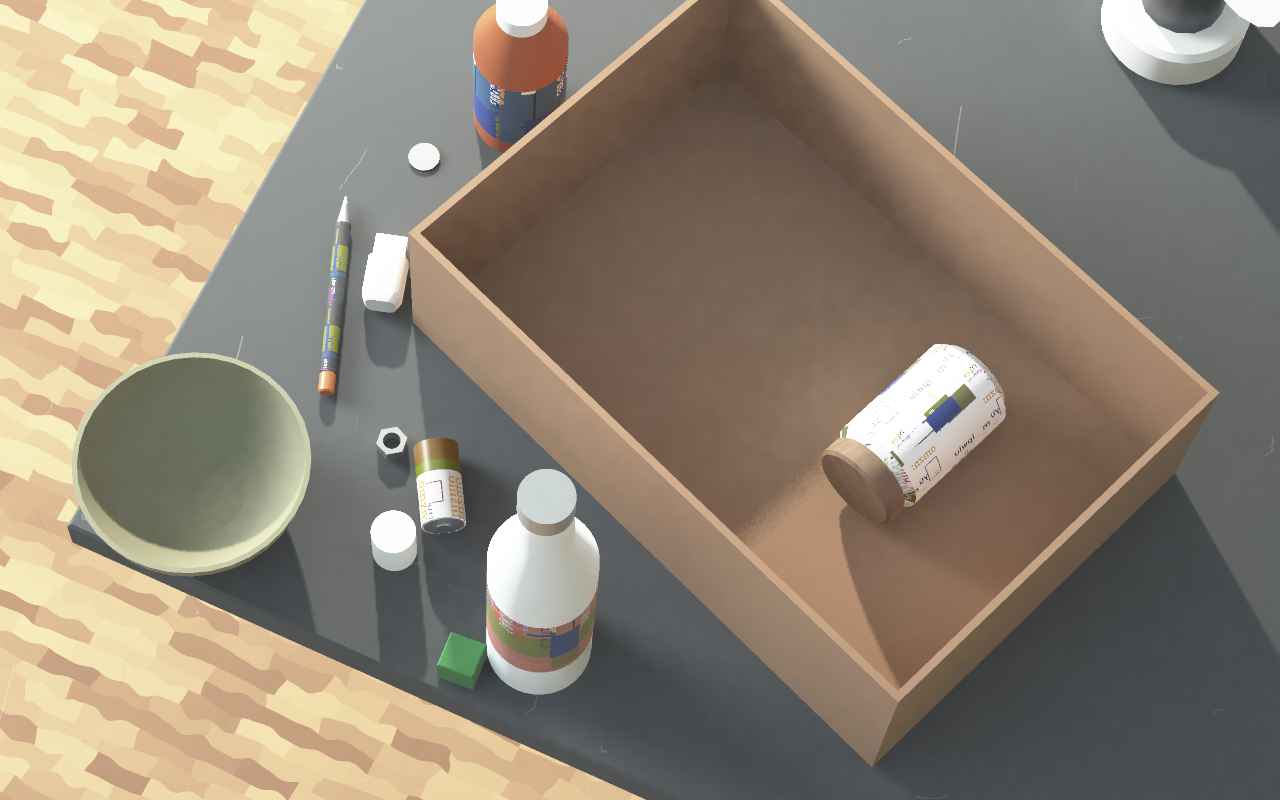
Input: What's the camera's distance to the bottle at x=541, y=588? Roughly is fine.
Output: The camera is 1.6 m from the bottle at x=541, y=588.
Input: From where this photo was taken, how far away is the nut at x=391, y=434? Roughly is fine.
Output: It's 1.8 m away.
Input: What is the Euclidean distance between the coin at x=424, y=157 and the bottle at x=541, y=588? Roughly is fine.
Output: That's roughly 0.4 m.
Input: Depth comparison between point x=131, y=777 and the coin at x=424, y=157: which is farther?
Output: Point x=131, y=777 is further.
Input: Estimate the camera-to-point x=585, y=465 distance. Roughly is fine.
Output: I'd say 1.8 m.
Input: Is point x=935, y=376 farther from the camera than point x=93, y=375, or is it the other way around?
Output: Point x=93, y=375, it's more distant.
